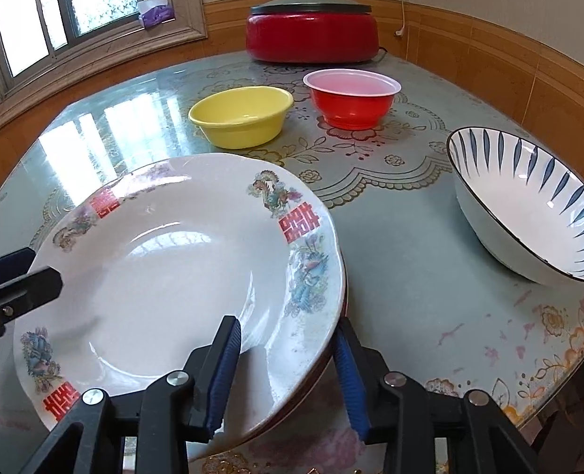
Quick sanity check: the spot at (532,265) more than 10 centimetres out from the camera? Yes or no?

yes

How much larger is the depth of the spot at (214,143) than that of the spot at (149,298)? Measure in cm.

~14.4 centimetres

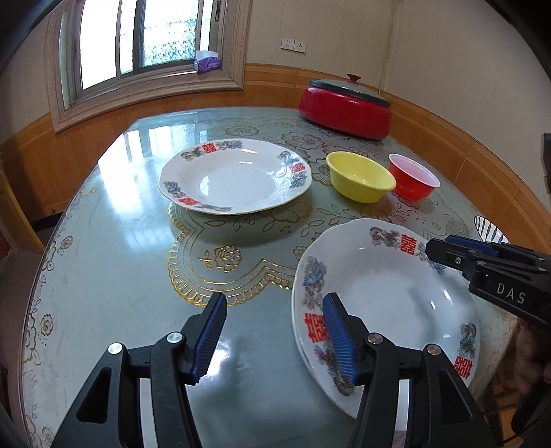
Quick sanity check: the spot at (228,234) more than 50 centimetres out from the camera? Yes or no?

no

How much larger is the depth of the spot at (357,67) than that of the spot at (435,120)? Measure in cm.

~16.2 centimetres

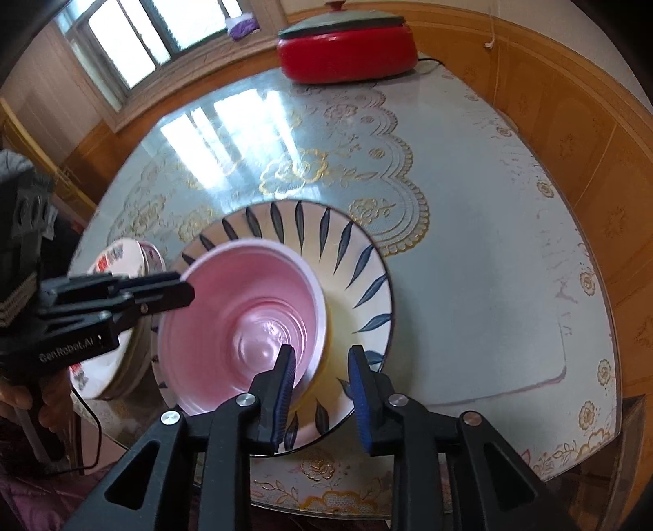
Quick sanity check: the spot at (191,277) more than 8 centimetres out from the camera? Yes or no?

yes

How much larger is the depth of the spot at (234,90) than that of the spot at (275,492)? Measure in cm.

~40.8 centimetres

